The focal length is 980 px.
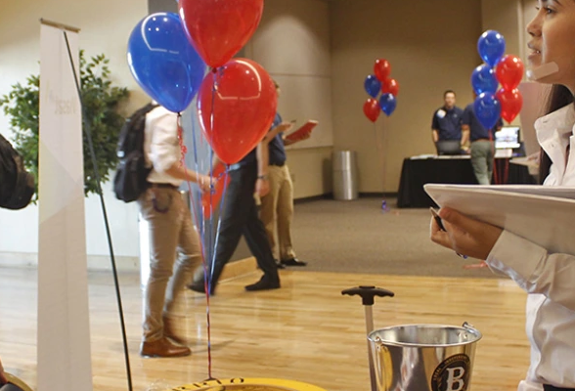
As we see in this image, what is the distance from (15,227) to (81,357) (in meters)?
5.91

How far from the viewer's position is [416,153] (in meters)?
16.3

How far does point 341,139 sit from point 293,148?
61.3 inches

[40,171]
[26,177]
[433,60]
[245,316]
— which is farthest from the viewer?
[433,60]

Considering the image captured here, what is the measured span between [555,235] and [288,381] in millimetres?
935

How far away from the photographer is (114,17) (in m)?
8.37

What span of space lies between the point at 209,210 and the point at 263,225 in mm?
2576

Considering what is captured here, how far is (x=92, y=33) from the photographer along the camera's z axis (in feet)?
27.8

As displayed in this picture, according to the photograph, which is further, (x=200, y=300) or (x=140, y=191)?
(x=200, y=300)

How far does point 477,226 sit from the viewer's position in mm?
1514

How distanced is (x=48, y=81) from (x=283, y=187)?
5.14 metres

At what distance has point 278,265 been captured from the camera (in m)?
8.79

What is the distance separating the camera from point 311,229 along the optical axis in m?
11.9

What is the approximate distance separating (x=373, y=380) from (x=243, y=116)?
237 cm

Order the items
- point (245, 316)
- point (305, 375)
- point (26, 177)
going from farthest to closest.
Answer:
point (245, 316) > point (305, 375) > point (26, 177)

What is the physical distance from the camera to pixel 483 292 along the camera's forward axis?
7.20 m

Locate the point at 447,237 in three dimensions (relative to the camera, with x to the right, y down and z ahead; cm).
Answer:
(26, 7, 160)

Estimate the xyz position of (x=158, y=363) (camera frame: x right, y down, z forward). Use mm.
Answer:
(-698, 910, 5275)

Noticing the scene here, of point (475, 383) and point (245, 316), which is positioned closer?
point (475, 383)

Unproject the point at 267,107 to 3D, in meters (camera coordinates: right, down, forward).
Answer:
(-0.09, -0.39, 4.30)

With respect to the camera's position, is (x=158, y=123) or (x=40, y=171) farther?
(x=158, y=123)

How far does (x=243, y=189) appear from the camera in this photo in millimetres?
6709

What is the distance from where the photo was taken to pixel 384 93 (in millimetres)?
14318
